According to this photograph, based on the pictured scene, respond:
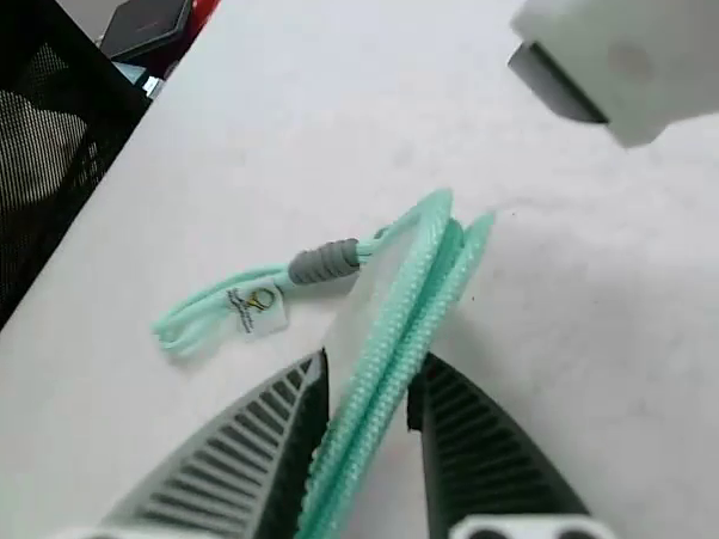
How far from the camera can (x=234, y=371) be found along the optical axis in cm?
28.8

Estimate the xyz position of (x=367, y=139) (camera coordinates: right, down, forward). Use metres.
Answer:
(0.004, -0.072, 0.299)

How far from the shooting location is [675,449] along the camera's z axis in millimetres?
177

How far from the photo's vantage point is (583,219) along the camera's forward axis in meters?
0.219

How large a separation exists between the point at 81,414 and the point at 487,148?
29.0cm

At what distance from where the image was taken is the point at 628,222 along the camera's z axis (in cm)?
20.9

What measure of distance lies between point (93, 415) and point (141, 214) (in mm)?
140

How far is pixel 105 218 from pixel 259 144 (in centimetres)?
14.9

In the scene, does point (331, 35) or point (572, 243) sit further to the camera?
point (331, 35)

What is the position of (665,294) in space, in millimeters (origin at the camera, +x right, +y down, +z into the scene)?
(110, 9, 194)

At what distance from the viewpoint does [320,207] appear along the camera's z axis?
299 millimetres

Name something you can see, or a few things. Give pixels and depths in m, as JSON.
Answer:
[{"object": "grey sleeve", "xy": [325, 263], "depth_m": 0.266}, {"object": "small label", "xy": [252, 308], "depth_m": 0.298}]

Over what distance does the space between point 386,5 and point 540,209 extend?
181 millimetres

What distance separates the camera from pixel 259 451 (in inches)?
3.78

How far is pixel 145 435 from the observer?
0.999 feet

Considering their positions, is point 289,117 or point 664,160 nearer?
point 664,160

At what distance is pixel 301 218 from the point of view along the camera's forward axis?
30.4cm

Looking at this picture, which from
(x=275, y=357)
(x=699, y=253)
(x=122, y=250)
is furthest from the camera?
(x=122, y=250)
